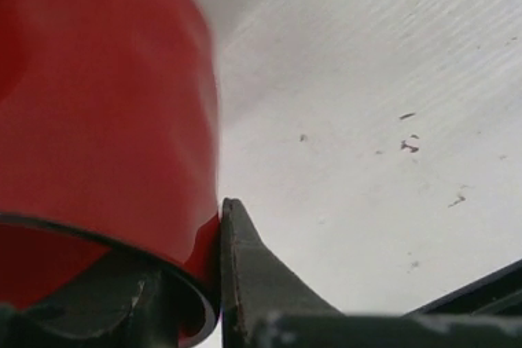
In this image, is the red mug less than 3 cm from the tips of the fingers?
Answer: nope
